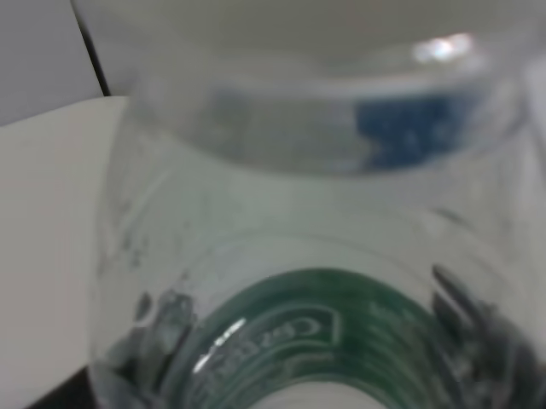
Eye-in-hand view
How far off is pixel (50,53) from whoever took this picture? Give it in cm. Close to 30.4 cm.
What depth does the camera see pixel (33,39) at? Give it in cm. That's 29.5 cm.
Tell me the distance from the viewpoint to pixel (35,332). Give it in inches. Around 7.0 in.
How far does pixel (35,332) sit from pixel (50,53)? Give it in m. My estimate is 0.188 m.
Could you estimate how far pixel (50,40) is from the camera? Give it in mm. Looks like 301 mm.
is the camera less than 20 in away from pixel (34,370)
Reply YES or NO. YES
